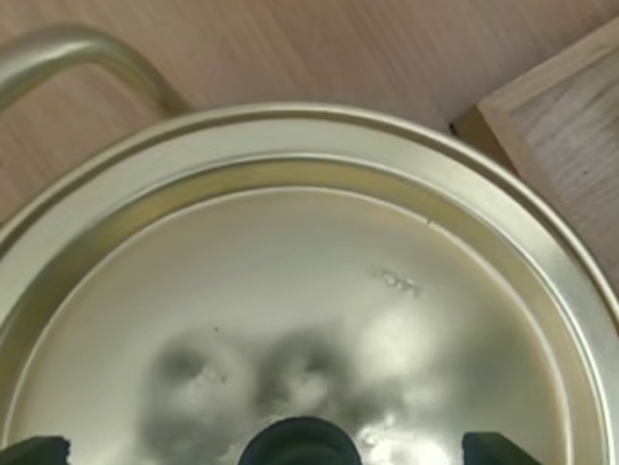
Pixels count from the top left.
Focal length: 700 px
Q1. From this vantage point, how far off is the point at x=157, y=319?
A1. Roughly 15.9 cm

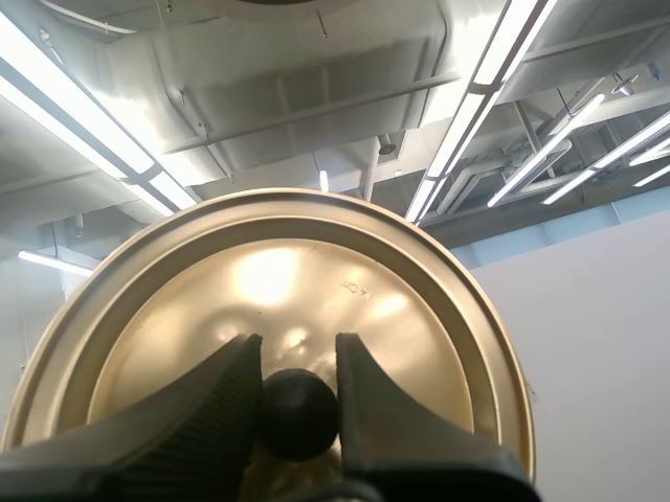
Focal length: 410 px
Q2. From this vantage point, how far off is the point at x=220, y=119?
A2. Roughly 209.5 cm

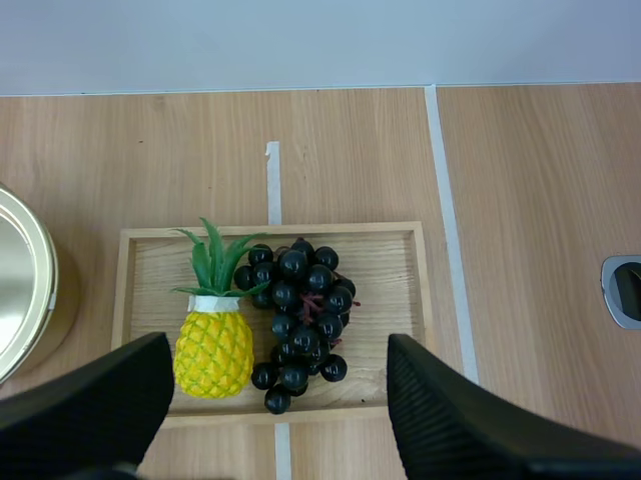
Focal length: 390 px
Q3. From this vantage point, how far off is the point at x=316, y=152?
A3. Roughly 38.0 cm

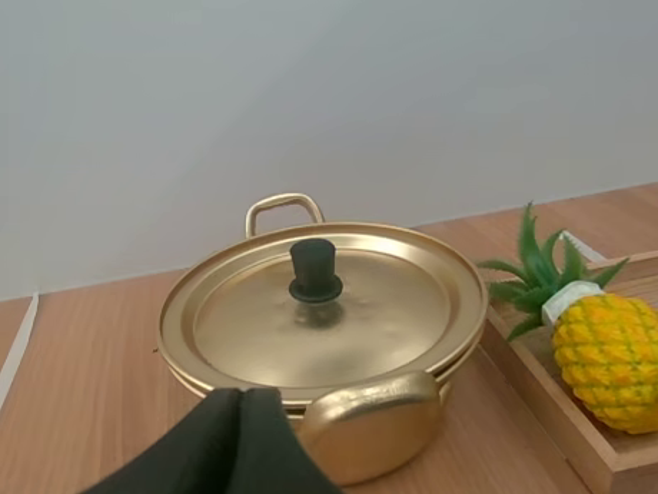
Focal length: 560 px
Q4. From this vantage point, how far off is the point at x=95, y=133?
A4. Roughly 42.7 cm

